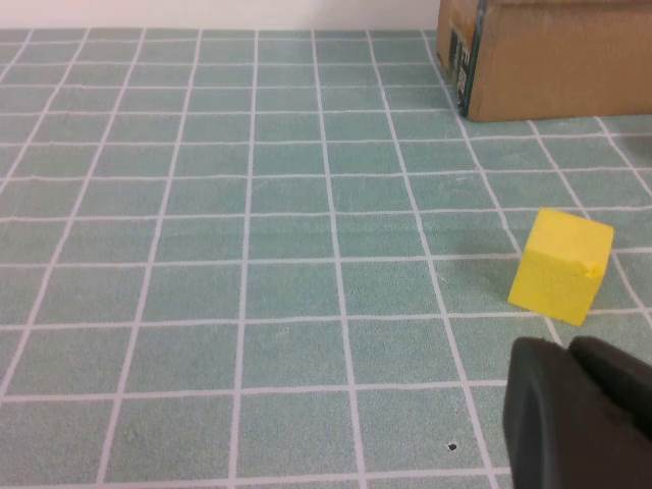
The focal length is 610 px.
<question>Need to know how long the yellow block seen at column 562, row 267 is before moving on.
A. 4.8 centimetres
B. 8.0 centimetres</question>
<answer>A.</answer>
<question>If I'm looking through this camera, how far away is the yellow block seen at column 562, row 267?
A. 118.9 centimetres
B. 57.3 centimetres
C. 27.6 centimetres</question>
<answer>C.</answer>
